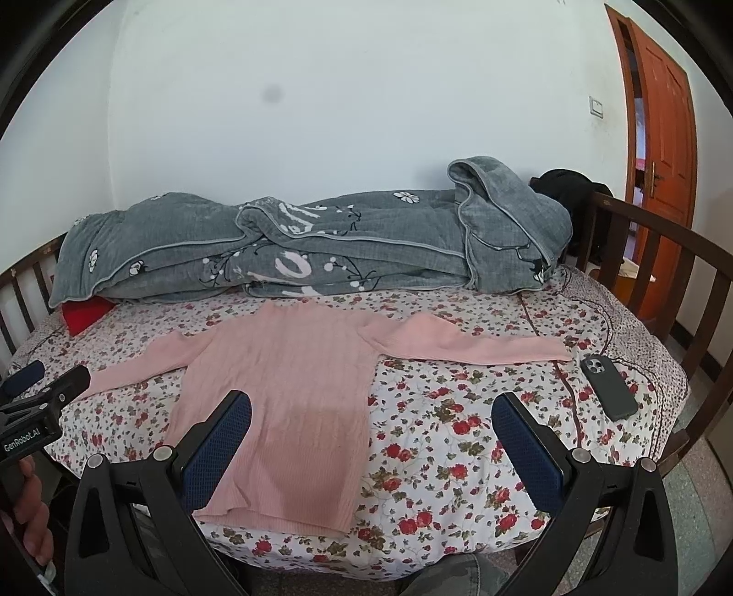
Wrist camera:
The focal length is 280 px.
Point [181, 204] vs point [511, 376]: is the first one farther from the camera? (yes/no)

yes

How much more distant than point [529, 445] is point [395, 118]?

741 mm

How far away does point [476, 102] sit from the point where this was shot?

773 mm

